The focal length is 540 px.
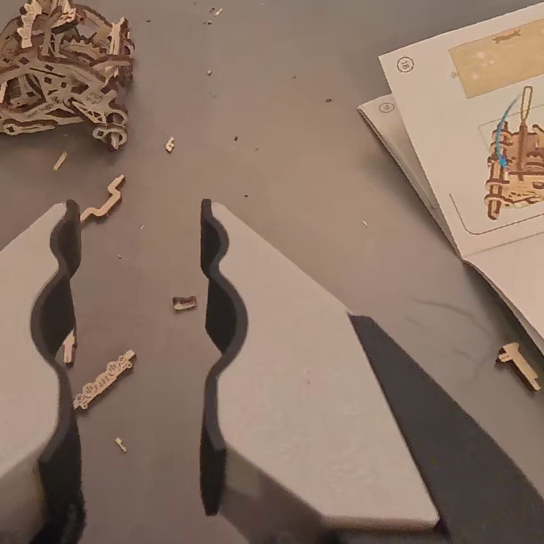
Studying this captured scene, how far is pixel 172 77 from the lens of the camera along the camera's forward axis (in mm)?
283

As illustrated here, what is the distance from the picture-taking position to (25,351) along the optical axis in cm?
7.8

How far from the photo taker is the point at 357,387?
0.09 m

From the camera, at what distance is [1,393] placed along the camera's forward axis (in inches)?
2.79

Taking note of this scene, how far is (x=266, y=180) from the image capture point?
0.819 feet

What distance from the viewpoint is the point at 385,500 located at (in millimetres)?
71

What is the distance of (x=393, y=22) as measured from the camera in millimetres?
297

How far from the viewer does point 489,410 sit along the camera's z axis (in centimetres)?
20.3

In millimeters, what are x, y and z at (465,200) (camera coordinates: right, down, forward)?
(70, -28, 232)

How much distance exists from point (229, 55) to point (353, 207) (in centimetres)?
11.5

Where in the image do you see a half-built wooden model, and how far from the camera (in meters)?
(47, 72), 0.228 meters

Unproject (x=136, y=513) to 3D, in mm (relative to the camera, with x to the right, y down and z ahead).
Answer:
(-48, 83, 182)

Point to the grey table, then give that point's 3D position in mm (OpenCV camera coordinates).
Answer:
(300, 103), at (10, -83, 271)
